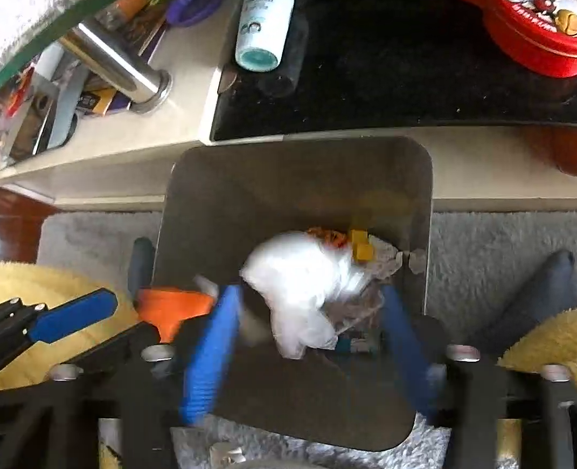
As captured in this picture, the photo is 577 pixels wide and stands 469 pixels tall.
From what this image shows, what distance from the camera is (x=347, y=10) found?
0.791 ft

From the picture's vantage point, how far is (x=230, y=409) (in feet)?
0.65

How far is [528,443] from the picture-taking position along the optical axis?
0.167ft

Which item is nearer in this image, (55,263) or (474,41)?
(474,41)

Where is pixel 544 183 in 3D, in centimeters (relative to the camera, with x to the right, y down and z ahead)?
(28.4, -5.1, 28.5)

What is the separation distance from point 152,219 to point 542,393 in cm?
57.6

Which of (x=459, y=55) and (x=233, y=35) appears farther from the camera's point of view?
(x=233, y=35)

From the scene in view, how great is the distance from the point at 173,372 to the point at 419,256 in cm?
14.3

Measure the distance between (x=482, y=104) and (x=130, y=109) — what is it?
1.037 ft

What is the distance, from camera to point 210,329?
0.09 m

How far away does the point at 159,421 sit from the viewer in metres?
0.06

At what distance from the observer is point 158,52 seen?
0.995 feet

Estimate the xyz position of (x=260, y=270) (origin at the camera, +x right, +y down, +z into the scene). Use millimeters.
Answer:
(-12, 16, 145)

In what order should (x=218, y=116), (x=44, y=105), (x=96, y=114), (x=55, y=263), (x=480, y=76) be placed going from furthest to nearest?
1. (x=55, y=263)
2. (x=44, y=105)
3. (x=96, y=114)
4. (x=218, y=116)
5. (x=480, y=76)

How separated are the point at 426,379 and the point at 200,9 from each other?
38.1 centimetres

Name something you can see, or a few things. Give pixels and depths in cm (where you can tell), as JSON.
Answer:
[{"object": "white plastic bag", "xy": [307, 280]}, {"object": "bin", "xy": [302, 148], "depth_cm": 21.3}]

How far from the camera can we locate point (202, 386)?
0.255 feet

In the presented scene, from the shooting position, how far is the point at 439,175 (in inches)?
13.16
